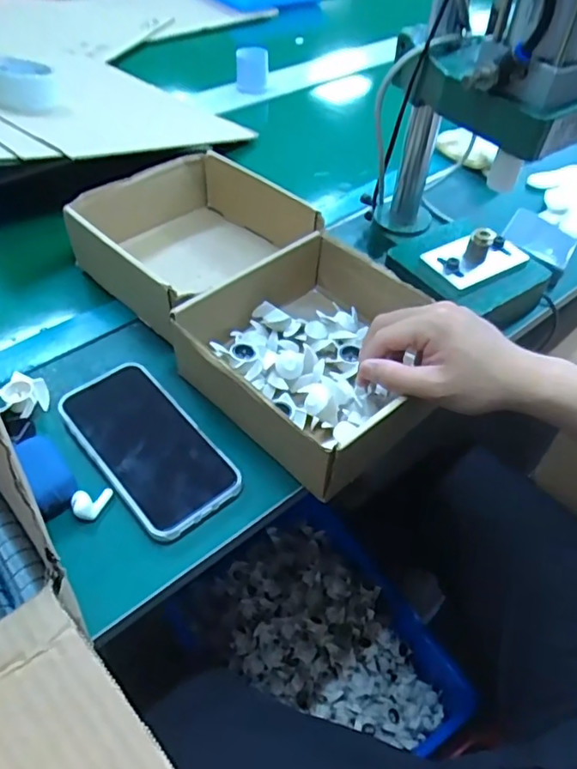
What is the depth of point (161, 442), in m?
0.46
